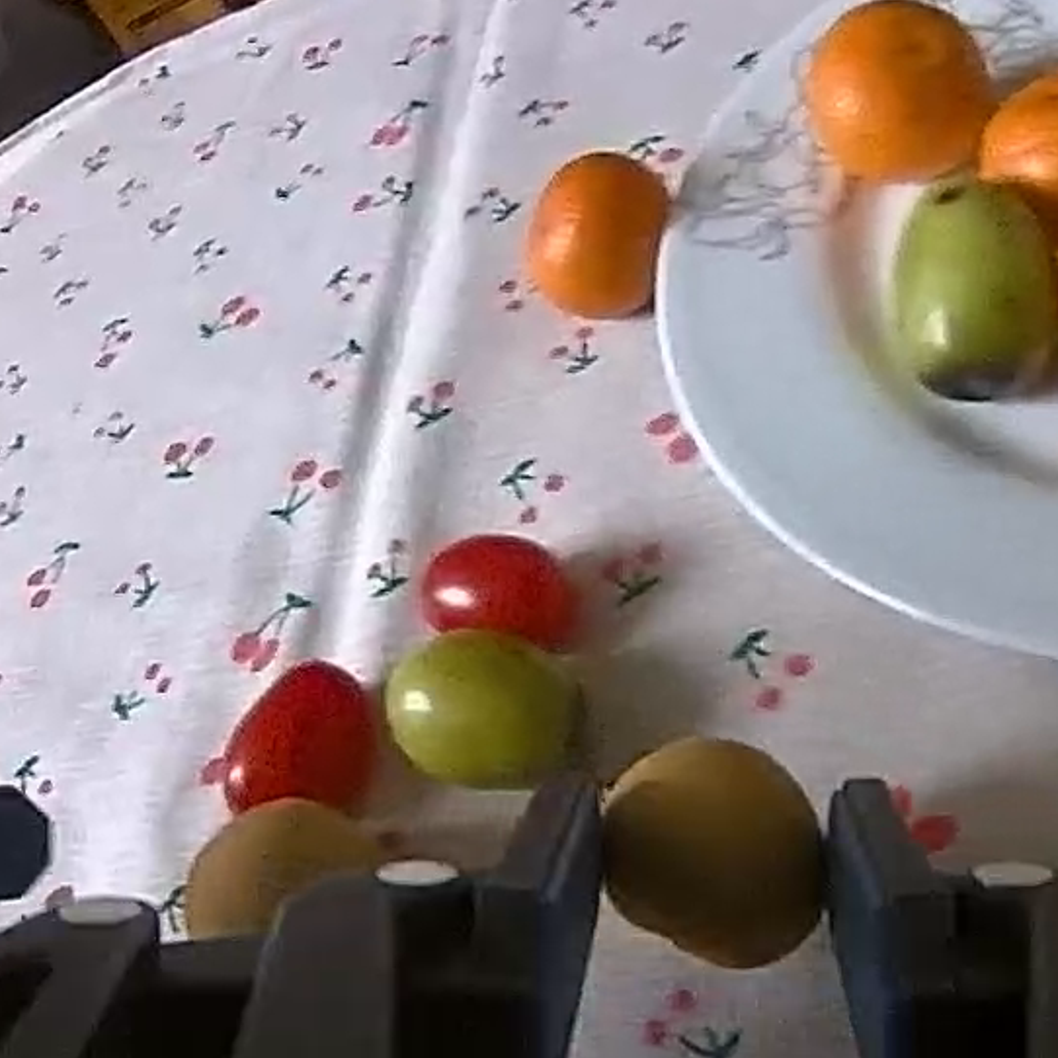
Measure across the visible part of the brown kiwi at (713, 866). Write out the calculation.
Physical size: about 2.3 cm
Edge pixels: (713, 738), (713, 965)
Size in the image = 965 - 738 = 227 px
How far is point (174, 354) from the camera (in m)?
0.333
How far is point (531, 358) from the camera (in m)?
0.277
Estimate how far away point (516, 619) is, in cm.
22.3
